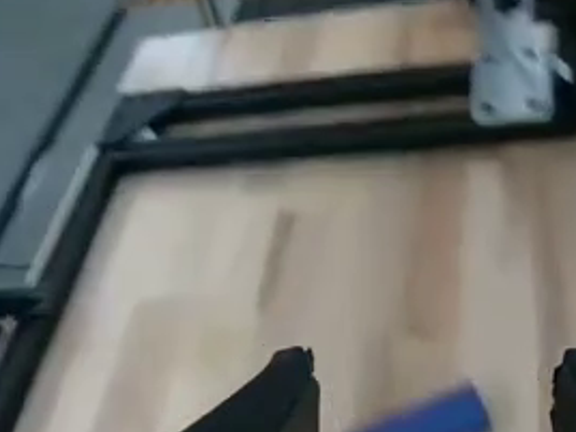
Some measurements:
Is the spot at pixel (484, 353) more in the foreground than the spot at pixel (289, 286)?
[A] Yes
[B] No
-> [A] Yes
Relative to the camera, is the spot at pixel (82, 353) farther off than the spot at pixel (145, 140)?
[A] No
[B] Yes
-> [A] No
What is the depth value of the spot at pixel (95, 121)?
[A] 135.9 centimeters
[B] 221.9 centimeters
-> [B] 221.9 centimeters
